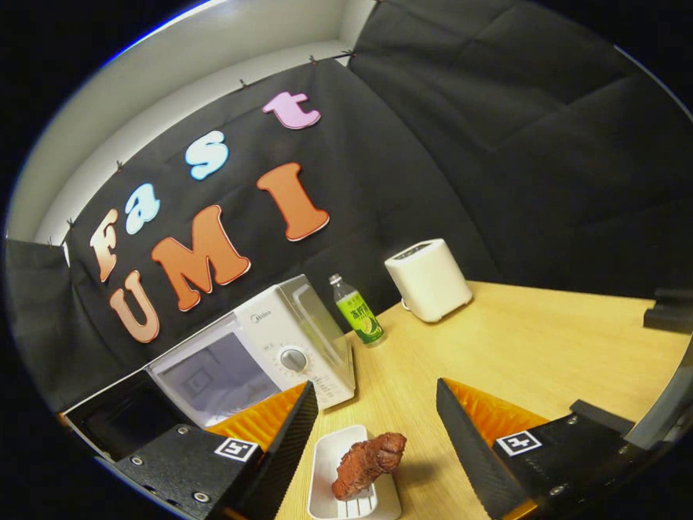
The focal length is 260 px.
Input: Find the distance between the surface at column 223, row 122 and the camera. A rough figure will do. Don't use digits.
Output: eighty-seven centimetres
Input: From the camera, how far is the surface at column 277, row 93? A rough figure will do. Don't use digits.
Output: ninety-one centimetres
Input: How far off is the surface at column 289, row 195 from whoever took this picture? A rough figure will do. Don't use digits.
Output: eighty-nine centimetres
